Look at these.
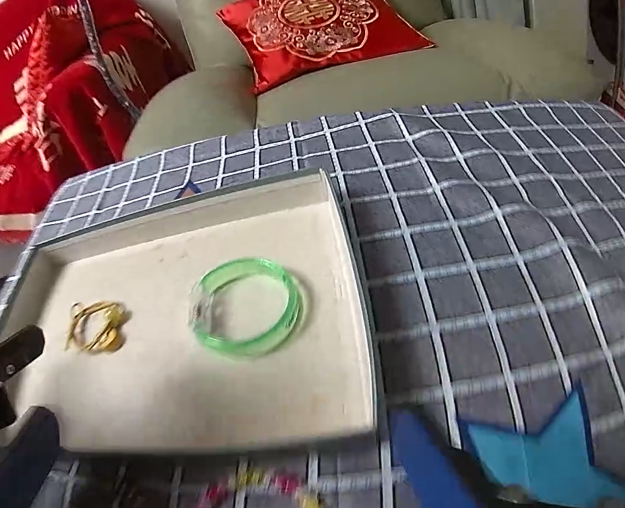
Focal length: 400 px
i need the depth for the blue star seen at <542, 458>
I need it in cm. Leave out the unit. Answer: 17.0
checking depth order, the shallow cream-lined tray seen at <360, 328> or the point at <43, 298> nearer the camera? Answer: shallow cream-lined tray seen at <360, 328>
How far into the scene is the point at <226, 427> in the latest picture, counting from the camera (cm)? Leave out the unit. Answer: 21.1
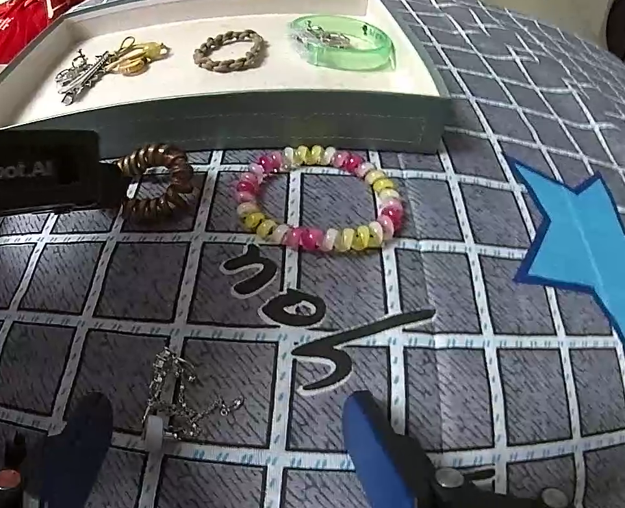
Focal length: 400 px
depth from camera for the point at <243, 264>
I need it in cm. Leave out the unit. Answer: 15.5
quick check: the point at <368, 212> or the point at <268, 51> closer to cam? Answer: point at <368, 212>
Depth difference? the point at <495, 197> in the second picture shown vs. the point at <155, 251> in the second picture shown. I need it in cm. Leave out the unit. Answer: 3.1
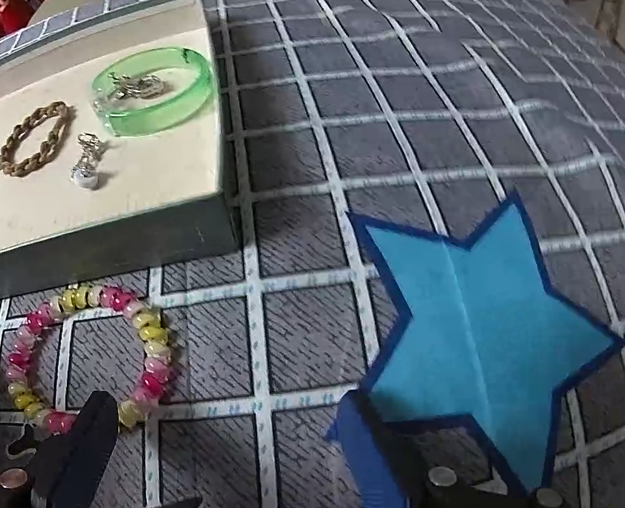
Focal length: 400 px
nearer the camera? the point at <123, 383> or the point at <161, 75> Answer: point at <123, 383>
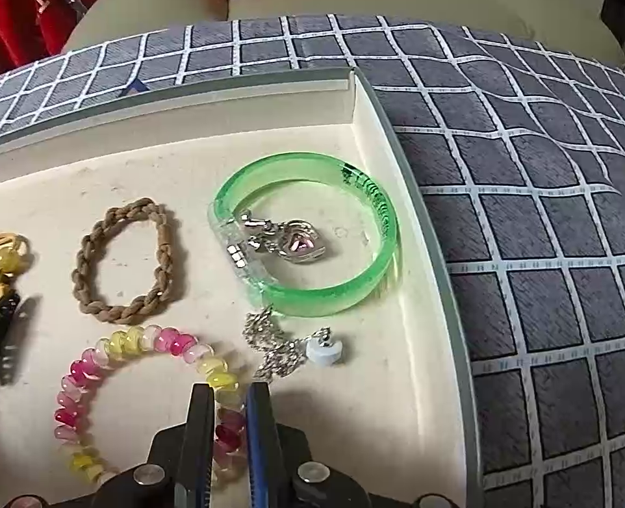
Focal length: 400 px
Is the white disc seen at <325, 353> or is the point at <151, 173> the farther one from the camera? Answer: point at <151, 173>
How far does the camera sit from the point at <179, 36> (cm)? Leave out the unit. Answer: 28.5
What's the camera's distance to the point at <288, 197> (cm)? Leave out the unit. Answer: 17.9
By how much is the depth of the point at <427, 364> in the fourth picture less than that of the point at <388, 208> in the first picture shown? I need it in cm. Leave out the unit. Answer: 19.0
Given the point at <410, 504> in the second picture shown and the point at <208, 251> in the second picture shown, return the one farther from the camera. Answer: point at <208, 251> in the second picture shown
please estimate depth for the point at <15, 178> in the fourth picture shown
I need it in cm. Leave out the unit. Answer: 19.5
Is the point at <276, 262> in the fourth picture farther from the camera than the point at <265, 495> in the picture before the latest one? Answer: yep
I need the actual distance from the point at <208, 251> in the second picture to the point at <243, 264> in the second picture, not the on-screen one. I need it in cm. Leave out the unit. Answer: 1.6
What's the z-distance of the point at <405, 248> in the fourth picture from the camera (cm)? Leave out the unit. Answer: 15.0
